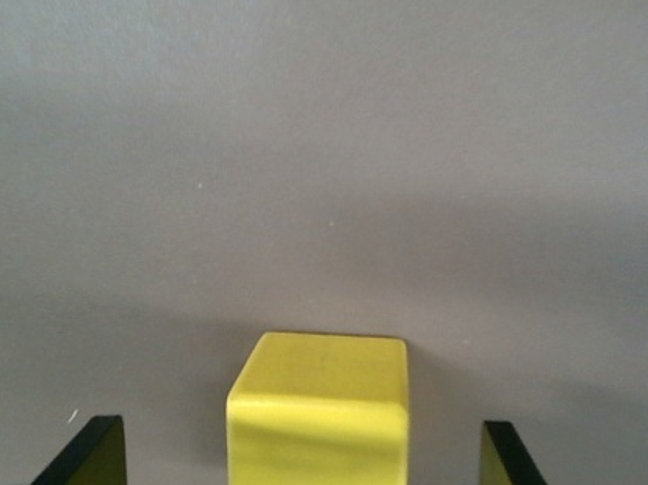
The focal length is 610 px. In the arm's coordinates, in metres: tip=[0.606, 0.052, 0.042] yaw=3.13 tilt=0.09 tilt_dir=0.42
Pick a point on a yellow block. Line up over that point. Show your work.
Yellow block: at (318, 409)
Spot straight below the gripper: (309, 431)
Error right in the picture ≈ 0.002 m
Error up in the picture ≈ 0.005 m
Picture right, in the arm's axes = (cos(yaw), sin(yaw)) = (cos(3.13), sin(3.13)) = (-1.000, 0.012)
Picture up, in the arm's axes = (-sin(yaw), cos(yaw)) = (-0.012, -1.000)
Move = error right × picture right + error up × picture up = 0.002 × (-1.000, 0.012) + 0.005 × (-0.012, -1.000) = (-0.002, -0.005) m
Goal = tip + move = (0.606, 0.052) + (-0.002, -0.005) = (0.604, 0.047) m
Distance to move = √((-0.002)² + (-0.005)²) = 0.005 m
Lined up before the move (within 0.02 m)? 0.005 < 0.02, so yes
